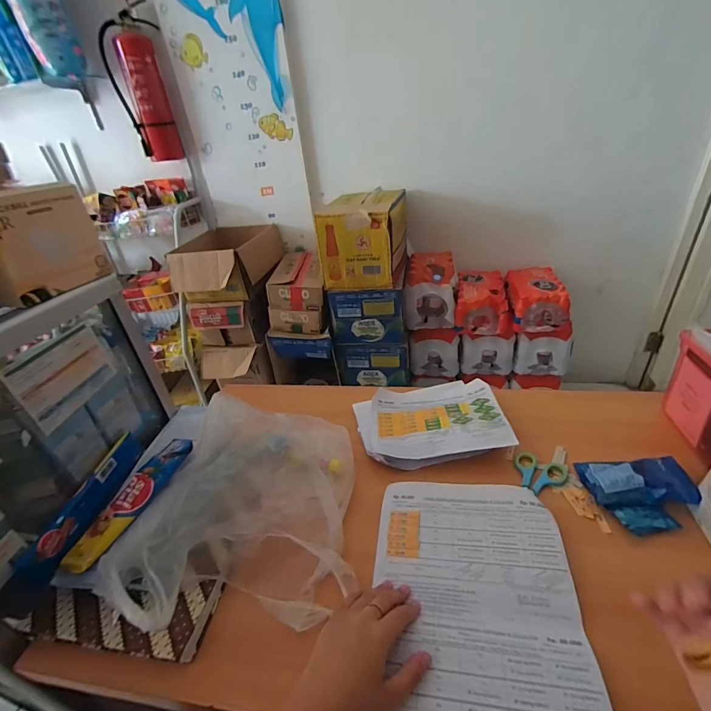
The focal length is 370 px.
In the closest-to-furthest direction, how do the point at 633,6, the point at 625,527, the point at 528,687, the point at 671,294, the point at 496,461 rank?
the point at 528,687 → the point at 625,527 → the point at 496,461 → the point at 633,6 → the point at 671,294

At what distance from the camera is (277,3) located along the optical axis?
1.26 metres

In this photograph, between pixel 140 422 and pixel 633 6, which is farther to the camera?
pixel 633 6

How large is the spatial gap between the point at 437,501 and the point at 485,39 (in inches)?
58.72

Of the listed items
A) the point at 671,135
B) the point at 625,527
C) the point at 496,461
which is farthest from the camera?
the point at 671,135

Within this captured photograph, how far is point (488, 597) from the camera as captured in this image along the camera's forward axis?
40.1cm

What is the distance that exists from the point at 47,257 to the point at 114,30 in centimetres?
141.7

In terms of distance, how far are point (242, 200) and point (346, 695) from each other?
64.69 inches

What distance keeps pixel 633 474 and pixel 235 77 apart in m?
1.68

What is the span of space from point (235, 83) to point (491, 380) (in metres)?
1.51

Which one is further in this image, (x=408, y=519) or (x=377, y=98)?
(x=377, y=98)

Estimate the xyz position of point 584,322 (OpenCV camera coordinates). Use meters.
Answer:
(1.016, -0.147, 1.632)

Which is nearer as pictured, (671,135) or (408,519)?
(408,519)

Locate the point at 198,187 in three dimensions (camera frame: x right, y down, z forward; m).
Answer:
(-0.677, -0.725, 1.589)

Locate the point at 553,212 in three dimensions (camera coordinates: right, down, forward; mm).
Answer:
(797, -575, 1480)

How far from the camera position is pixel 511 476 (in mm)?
530

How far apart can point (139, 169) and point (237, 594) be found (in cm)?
191.7

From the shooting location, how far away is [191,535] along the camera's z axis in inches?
16.93

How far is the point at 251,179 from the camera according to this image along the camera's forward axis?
1523 mm

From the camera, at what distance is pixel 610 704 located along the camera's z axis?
31.8 cm

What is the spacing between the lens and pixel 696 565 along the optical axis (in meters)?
0.40

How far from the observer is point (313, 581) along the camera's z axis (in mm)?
434

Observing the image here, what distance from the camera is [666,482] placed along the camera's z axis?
46.7 cm
